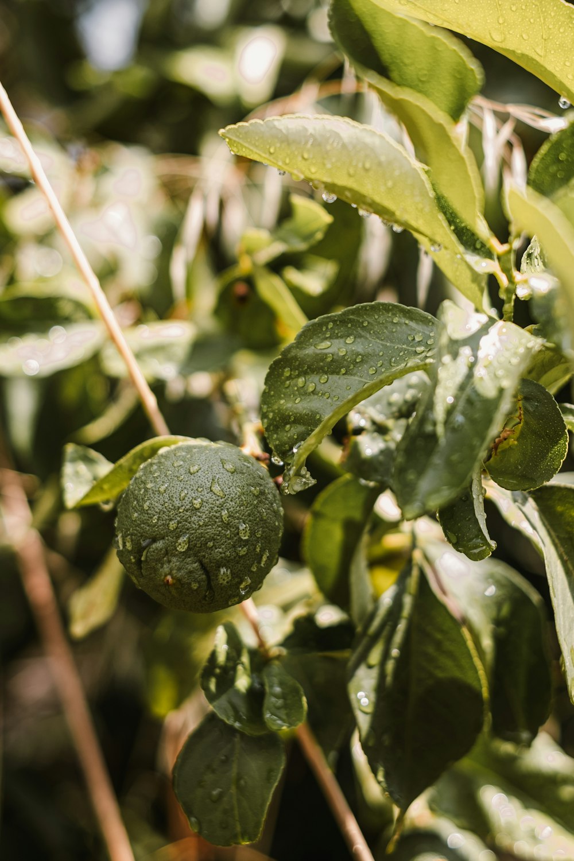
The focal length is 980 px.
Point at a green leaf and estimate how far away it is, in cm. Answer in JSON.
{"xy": [360, 177], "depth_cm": 25.5}
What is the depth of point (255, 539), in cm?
28.3
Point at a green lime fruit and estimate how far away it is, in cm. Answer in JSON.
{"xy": [200, 526], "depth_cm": 27.7}
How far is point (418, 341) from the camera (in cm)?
26.8
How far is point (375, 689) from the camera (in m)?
0.322
